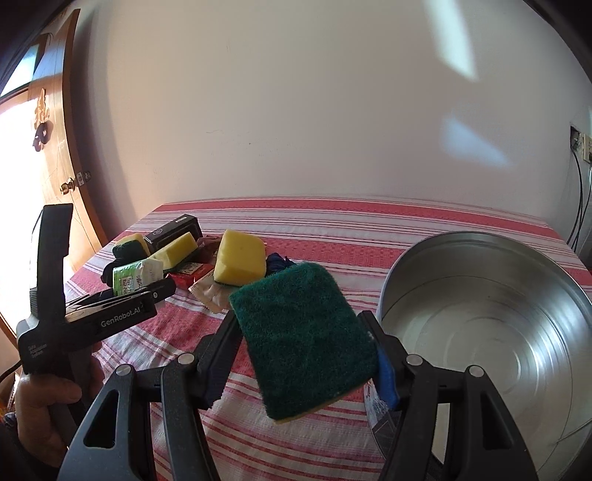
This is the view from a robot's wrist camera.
What is the direct line distance between the surface at [213, 440] and the surface at [127, 136]? Roughly is fine.
~867 mm

How much is the distance from the surface at [114, 235] to the surface at [385, 217]? Roughly is fine.
~1158 mm

As seen in the photo, which lies farther from the camera: the surface at [385, 217] or the surface at [329, 190]?
the surface at [329, 190]

From the camera's point of view, is the surface at [127, 136] or the surface at [330, 329] farther away?
the surface at [127, 136]

Need depth of the surface at [114, 235] from the camera. Roughly is fine.
~852 mm

Work out how far the surface at [349, 310] is from the surface at [329, 190]. Roughly is fine.
~444 mm

What's the camera's distance to the surface at [213, 440]? Roughly is fine.
~120 mm

does the camera sit more than 48 mm from the surface at [349, 310]
yes

